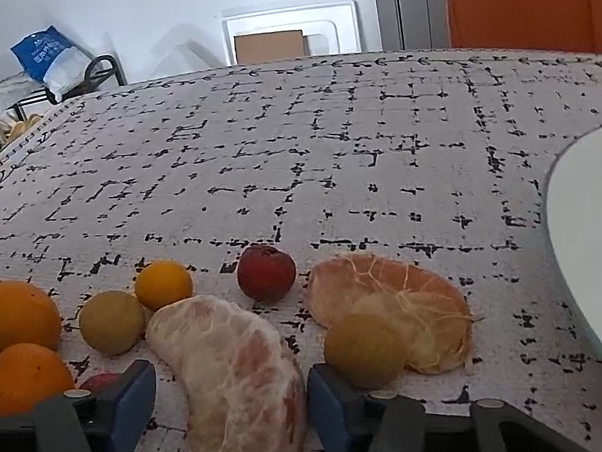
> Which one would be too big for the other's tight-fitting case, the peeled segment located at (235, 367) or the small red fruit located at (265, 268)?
the peeled segment
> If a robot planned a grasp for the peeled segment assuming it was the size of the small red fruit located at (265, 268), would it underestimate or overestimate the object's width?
underestimate
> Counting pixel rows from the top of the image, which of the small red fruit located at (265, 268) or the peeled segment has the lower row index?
the small red fruit
